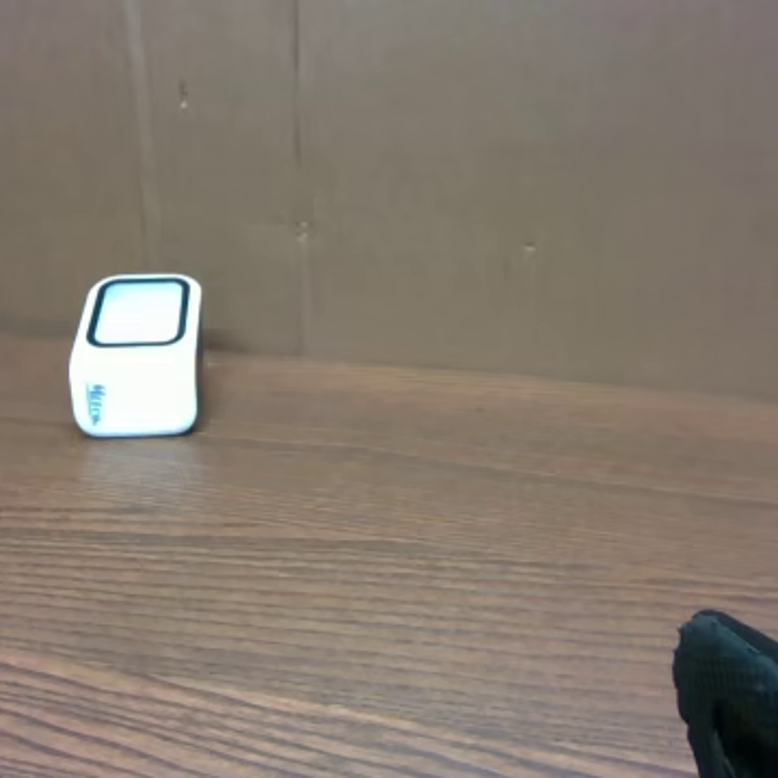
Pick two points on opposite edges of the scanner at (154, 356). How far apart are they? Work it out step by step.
Actual span ~ 9.2 cm
Edges: (72, 356), (202, 356)
Span in the image = 202 - 72 = 130 px
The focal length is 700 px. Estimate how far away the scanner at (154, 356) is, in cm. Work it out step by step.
Depth = focal length * actual span / span in the image = 700 * 9.2 / 130 = 49.5 cm
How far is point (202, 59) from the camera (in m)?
0.569
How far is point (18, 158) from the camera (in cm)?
64.1
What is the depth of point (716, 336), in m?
0.570
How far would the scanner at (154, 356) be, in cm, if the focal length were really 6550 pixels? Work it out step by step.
Depth = focal length * actual span / span in the image = 6550 * 9.2 / 130 = 463.5 cm
